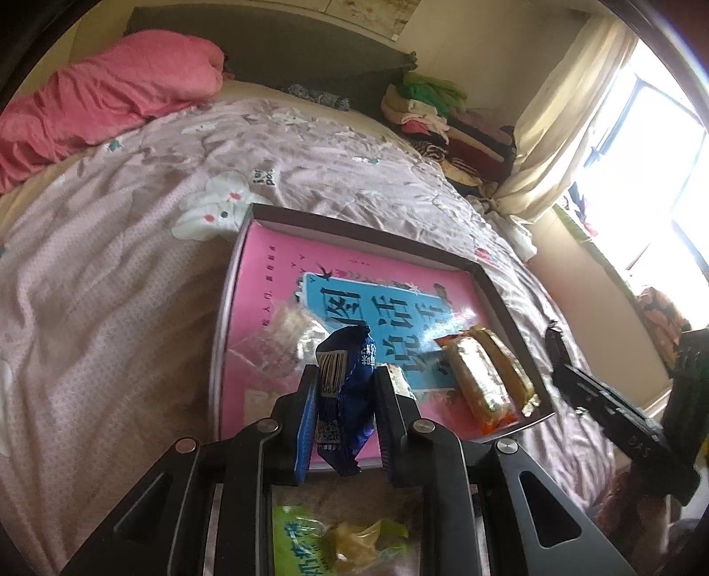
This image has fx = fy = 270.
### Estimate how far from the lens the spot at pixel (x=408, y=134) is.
137.9 centimeters.

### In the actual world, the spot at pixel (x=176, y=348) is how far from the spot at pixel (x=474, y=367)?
22.9 centimeters.

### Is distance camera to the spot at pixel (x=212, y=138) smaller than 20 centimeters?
No.

